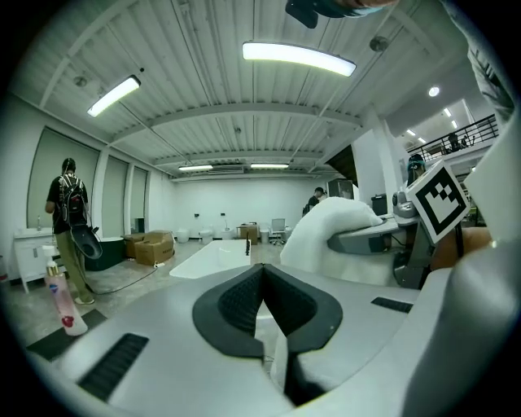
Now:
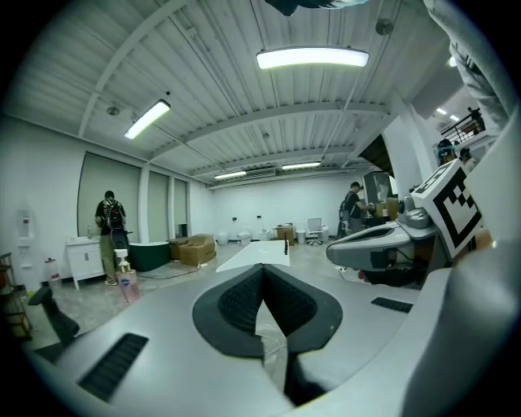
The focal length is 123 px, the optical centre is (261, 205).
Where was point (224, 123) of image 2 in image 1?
[195, 111]
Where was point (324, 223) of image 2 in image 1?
[287, 224]
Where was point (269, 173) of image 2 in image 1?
[236, 169]
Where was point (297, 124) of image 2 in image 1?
[271, 123]
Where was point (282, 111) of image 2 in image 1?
[257, 108]
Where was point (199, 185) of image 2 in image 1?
[161, 176]
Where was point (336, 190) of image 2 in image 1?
[301, 194]
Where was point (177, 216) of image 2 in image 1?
[134, 209]
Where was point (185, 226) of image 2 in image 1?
[142, 220]
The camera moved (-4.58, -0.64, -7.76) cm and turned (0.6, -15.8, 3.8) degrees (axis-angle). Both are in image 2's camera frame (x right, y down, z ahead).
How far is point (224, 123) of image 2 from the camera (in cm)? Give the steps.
Same point in image 1: (195, 111)
Lens distortion: too large to triangulate
Depth by eye ≈ 201.1 cm
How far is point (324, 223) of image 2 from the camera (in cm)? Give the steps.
Same point in image 1: (287, 224)
Lens distortion: small
Corrected for the turn = (287, 224) rotated by (-0.6, 15.8, -3.8) degrees = (327, 224)
Disparity in x = 327 - 324 = 3 px, too small to triangulate
Depth by eye ≈ 447.7 cm
